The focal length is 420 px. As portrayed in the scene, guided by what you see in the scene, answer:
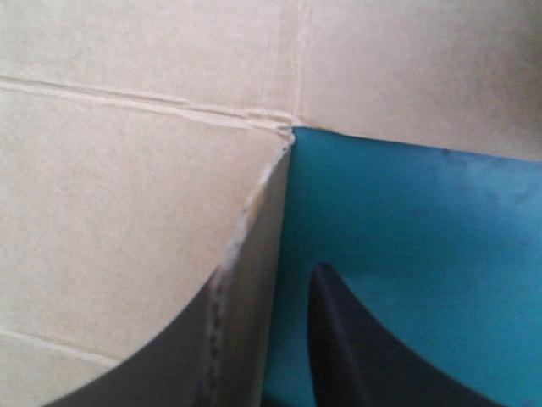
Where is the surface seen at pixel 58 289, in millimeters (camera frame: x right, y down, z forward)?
(-87, 43, 173)

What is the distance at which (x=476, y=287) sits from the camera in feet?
0.428

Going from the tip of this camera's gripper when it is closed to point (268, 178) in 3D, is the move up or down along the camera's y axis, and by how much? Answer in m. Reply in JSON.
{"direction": "up", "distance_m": 0.034}

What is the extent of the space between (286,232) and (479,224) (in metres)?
0.059

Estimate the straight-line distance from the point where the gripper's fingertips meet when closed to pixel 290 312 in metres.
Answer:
0.029

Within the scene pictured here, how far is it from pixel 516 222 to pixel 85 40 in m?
0.148

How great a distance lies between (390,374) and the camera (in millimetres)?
69

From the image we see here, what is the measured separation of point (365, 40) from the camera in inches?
4.77

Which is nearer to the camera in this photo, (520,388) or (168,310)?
(520,388)

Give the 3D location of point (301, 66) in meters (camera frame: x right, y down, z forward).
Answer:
(0.010, -0.036, 0.127)

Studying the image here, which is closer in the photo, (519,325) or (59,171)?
(519,325)

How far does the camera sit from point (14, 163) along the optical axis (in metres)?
0.163

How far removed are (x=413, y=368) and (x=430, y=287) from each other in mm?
69

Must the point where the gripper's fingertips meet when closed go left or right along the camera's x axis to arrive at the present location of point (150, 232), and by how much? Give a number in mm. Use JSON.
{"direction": "left", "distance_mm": 46}

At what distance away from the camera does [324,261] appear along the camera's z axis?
0.464 feet

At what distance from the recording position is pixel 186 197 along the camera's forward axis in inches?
5.83

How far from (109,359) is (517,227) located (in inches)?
6.29

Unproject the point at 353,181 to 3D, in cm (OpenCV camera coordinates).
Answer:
(2.6, -0.1, 13.2)

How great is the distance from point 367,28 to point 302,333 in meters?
0.104

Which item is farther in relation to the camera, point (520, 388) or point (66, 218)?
point (66, 218)

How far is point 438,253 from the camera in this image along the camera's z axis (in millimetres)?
131

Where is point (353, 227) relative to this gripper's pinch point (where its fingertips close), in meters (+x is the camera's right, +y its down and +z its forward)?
(0.026, -0.018, 0.014)

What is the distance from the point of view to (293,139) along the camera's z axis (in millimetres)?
134

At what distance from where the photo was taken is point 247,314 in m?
0.118

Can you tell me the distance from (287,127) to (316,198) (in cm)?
2.5
